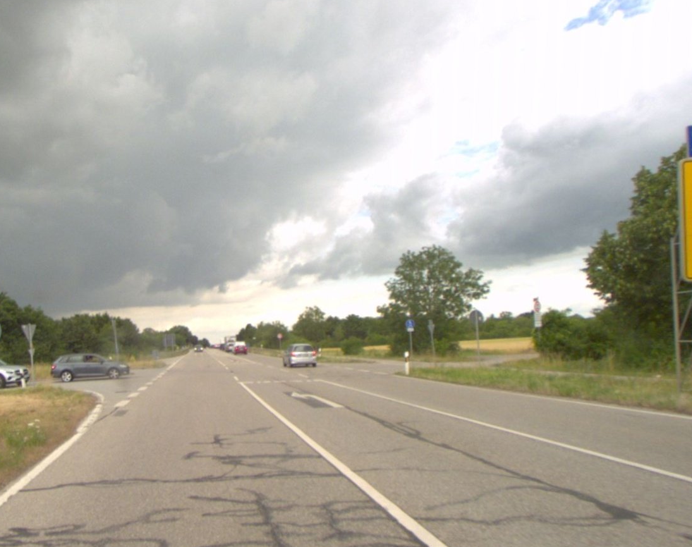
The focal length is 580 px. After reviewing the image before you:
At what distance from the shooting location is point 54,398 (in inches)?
696

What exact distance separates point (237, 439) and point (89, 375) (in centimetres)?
2173

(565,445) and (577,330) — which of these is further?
(577,330)

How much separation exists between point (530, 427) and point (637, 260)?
15350 mm

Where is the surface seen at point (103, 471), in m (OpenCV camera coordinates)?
(-3.21, 2.61, 6.92)

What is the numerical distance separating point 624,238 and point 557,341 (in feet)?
32.4

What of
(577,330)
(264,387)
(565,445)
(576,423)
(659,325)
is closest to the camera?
(565,445)

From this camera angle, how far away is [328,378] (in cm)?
2408

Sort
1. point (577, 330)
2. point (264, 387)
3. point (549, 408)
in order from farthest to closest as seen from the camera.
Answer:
point (577, 330) → point (264, 387) → point (549, 408)

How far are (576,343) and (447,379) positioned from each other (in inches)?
526

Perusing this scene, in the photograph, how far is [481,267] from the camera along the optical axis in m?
48.7

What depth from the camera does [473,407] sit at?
13.8 m

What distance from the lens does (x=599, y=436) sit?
1002cm

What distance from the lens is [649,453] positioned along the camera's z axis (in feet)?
28.3

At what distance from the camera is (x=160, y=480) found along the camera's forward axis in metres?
6.49

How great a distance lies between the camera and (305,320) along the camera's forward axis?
261ft

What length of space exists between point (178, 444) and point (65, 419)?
15.1 ft

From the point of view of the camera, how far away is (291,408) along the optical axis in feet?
45.4

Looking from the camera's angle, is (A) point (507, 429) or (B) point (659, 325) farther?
(B) point (659, 325)

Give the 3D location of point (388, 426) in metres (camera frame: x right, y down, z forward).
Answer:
(0.68, 2.82, 10.86)

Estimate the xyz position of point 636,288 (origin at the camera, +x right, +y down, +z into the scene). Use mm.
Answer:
(9864, 798, 24500)

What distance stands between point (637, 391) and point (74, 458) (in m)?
12.1
